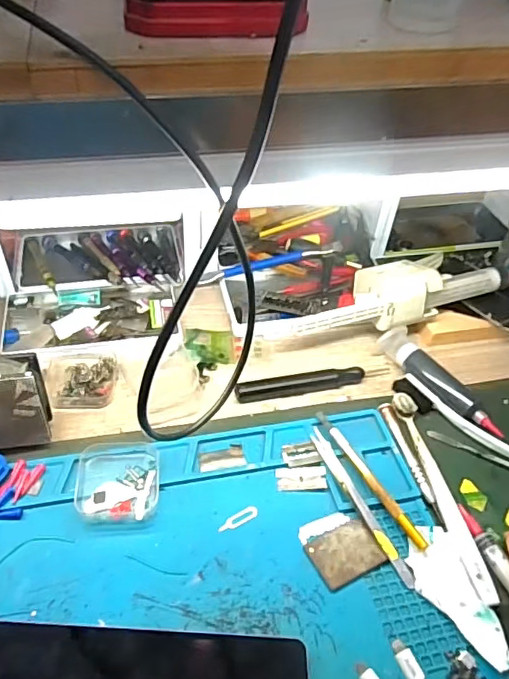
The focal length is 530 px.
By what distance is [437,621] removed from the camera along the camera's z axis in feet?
1.18

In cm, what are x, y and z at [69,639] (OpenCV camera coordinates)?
(-11.7, 18.8, 31.7)

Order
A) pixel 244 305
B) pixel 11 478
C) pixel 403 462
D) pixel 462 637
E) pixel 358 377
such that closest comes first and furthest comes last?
pixel 462 637, pixel 11 478, pixel 403 462, pixel 358 377, pixel 244 305

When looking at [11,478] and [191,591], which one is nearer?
[191,591]

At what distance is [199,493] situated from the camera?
0.41m

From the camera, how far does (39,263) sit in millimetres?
589

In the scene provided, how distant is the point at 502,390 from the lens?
52.0 cm

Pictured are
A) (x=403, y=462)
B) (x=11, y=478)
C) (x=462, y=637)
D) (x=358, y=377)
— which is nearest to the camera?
(x=462, y=637)

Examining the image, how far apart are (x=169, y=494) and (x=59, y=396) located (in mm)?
146

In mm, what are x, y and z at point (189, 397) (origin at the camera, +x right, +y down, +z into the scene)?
(-60, 53, 468)

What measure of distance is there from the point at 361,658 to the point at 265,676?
6.5cm

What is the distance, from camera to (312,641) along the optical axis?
1.130ft

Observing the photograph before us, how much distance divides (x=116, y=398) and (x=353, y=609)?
25.8 centimetres

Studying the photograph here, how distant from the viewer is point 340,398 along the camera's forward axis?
1.627 feet

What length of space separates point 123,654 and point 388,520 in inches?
8.30

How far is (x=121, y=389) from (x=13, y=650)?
0.22m

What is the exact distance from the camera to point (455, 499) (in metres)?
0.42

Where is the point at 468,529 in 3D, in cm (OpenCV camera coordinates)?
(15.8, 14.3, 40.5)

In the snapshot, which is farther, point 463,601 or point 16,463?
point 16,463

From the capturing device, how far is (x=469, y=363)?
1.813ft

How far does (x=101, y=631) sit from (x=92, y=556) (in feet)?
0.19

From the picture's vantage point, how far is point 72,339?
520 millimetres

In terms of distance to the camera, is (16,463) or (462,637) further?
(16,463)
